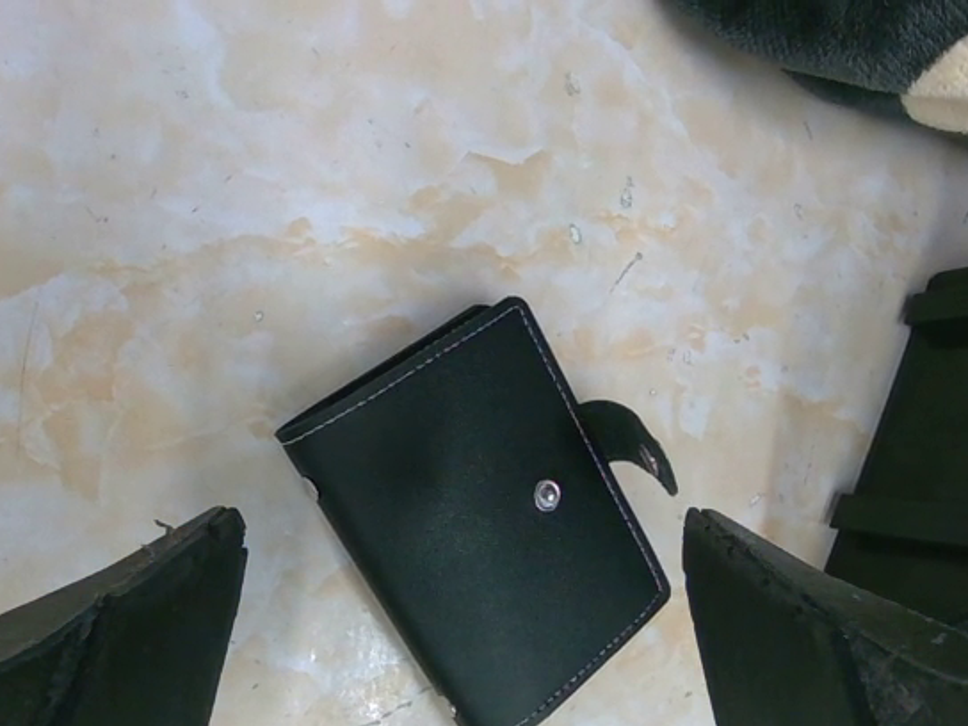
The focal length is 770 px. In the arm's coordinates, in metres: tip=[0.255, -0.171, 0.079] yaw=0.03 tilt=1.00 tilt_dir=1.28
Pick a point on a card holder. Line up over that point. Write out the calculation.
Card holder: pixel (451, 452)
Where the gripper would land: (376, 513)
Error right in the image ~ 0.019 m
Error up in the image ~ 0.015 m
Image right, in the arm's axes = (cos(yaw), sin(yaw)) = (cos(0.03), sin(0.03)) = (1.000, 0.030)
Image up, in the arm's axes = (-sin(yaw), cos(yaw)) = (-0.030, 1.000)
Move = error right * image right + error up * image up = 0.019 * (1.000, 0.030) + 0.015 * (-0.030, 1.000) = (0.019, 0.016) m
Goal = tip + move = (0.255, -0.171) + (0.019, 0.016) = (0.274, -0.155) m
Distance to move = sqrt(0.019**2 + 0.016**2) = 0.025 m
Lined up before the move (within 0.02 m)? 0.025 >= 0.02, so no
